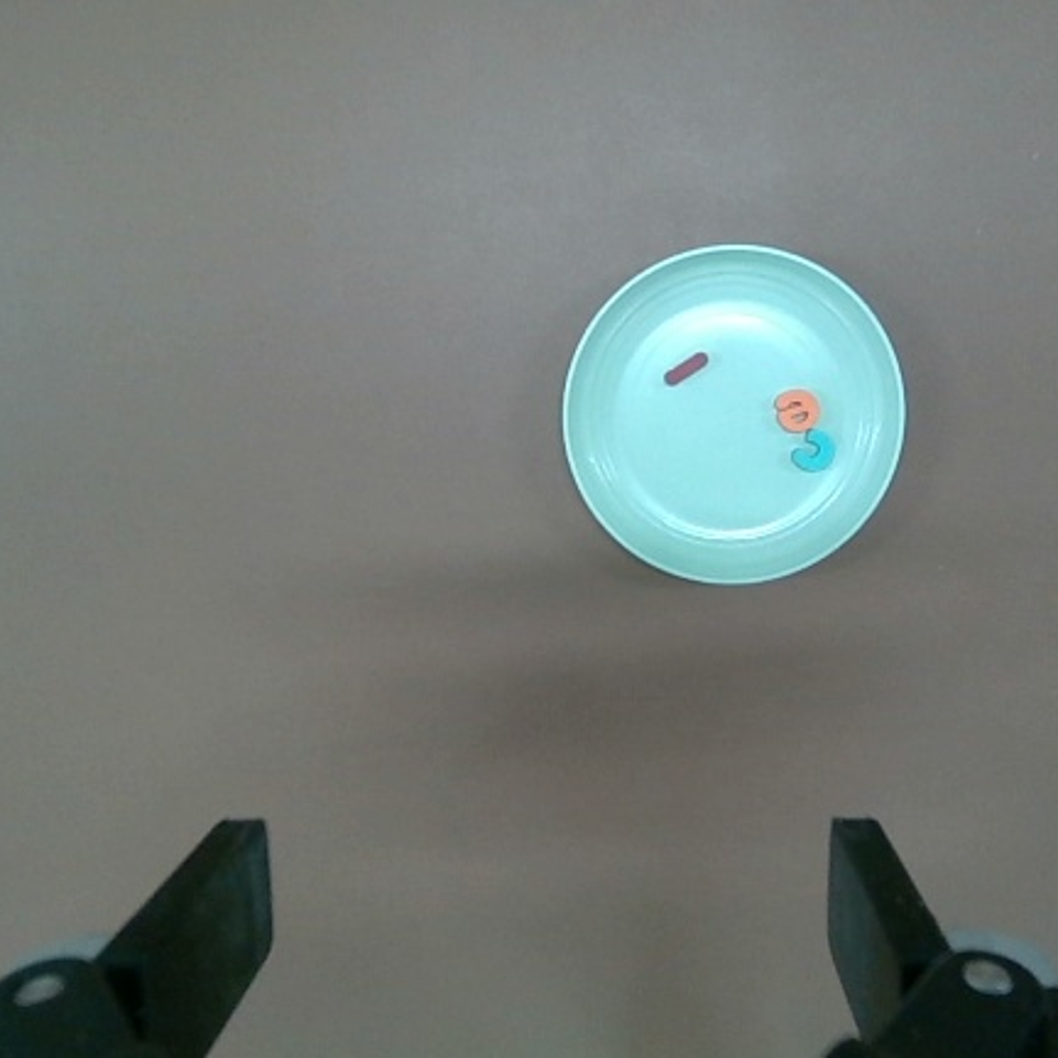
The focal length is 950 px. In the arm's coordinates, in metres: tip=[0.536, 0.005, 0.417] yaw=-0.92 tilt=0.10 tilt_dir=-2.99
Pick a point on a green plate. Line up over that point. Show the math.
Green plate: pixel (667, 473)
Spot straight below the gripper: (628, 463)
Gap right in the picture ≈ 0.023 m
Gap up in the picture ≈ -0.006 m
Picture right, in the arm's axes = (cos(yaw), sin(yaw)) = (cos(-0.92), sin(-0.92)) = (0.606, -0.796)
Picture up, in the arm's axes = (-sin(yaw), cos(yaw)) = (0.796, 0.606)
Move = gap right × picture right + gap up × picture up = 0.023 × (0.606, -0.796) + (-0.006) × (0.796, 0.606) = (0.009, -0.022) m
Target = tip + move = (0.536, 0.005) + (0.009, -0.022) = (0.545, -0.017) m
Distance to move = √(0.009² + (-0.022)²) = 0.024 m
Lined up to begin with (within 0.02 m)? 0.024 ≥ 0.02, so no
